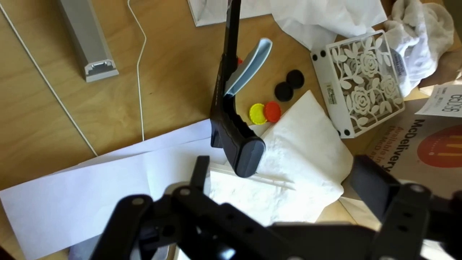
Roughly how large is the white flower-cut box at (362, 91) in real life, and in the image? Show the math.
Real size ~ 15.4 cm
Edges: (346, 39), (373, 127)
Apparent size = sqrt((373 - 346)**2 + (127 - 39)**2) = 92 px
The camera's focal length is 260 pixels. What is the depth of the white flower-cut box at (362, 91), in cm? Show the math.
Depth = focal length * real size / apparent size = 260 * 15.4 / 92 = 43.5 cm
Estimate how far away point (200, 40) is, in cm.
36.5
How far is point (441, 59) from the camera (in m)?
0.54
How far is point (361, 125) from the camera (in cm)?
43.9
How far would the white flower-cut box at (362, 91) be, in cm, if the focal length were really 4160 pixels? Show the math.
Depth = focal length * real size / apparent size = 4160 * 15.4 / 92 = 696.3 cm
